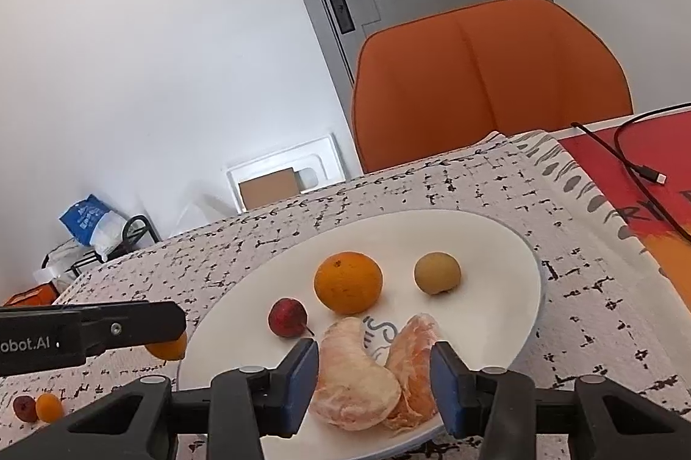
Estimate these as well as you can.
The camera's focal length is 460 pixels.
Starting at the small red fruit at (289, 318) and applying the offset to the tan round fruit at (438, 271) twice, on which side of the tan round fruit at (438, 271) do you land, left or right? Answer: right
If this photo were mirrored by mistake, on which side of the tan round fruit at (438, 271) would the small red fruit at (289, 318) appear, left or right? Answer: right
